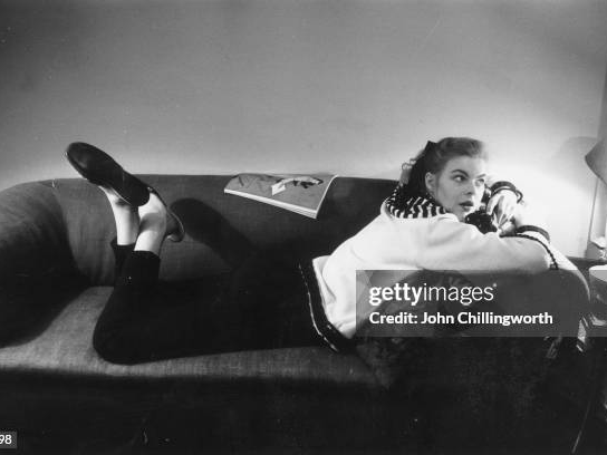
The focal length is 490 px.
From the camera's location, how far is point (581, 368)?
4.09ft

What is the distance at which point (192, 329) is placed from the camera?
1.07 m

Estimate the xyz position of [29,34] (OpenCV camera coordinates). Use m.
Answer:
(-0.77, -0.54, 1.37)

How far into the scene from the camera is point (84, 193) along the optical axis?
1388 millimetres

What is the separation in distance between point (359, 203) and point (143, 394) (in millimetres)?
752

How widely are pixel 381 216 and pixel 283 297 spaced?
0.98 feet

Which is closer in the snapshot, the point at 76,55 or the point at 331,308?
the point at 331,308

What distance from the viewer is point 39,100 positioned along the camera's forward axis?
141 cm

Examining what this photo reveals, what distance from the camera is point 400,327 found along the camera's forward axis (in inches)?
40.8

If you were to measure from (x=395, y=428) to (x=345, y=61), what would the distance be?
973 millimetres

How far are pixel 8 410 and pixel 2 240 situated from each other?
38cm

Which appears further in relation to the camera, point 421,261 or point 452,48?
point 452,48

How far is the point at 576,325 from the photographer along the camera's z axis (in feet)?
3.41

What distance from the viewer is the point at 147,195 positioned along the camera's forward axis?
124cm

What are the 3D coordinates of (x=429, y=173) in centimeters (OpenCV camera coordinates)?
(30, -13, 117)

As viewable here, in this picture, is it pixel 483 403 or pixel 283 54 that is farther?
pixel 283 54

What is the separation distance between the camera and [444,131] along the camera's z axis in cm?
141

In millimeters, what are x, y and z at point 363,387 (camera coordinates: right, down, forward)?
(126, 338, 1039)

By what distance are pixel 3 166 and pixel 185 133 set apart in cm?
56

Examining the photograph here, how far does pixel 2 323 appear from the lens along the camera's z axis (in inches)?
42.4

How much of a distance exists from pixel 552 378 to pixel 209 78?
3.84ft
